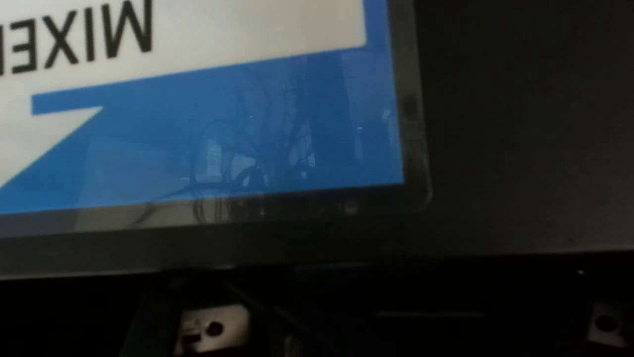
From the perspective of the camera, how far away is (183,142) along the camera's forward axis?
0.108 m

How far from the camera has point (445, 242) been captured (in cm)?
9.7

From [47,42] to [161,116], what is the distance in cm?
4.8

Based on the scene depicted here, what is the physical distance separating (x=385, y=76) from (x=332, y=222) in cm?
4.3

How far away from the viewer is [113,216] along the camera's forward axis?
0.112m

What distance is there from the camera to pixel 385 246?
3.89 inches

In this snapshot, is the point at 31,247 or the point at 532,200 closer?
the point at 532,200

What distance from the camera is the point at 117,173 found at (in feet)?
0.366

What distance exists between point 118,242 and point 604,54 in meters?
0.145

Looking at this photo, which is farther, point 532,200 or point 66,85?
point 66,85

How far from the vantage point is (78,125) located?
114 mm

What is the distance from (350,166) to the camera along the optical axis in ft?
0.329

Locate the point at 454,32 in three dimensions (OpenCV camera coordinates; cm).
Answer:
(3.6, -4.0, 9.8)

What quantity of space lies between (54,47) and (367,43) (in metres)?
0.100

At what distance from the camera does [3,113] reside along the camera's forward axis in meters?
0.120

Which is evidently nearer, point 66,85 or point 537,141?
point 537,141

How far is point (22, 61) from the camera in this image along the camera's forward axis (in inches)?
4.69

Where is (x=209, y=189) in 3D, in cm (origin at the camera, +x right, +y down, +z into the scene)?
(-3.2, 0.3, 10.7)

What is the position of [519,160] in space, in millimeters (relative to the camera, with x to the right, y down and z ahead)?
(52, -5, 94)

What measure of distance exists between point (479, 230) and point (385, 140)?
3.4 centimetres

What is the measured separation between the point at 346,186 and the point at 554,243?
0.180ft
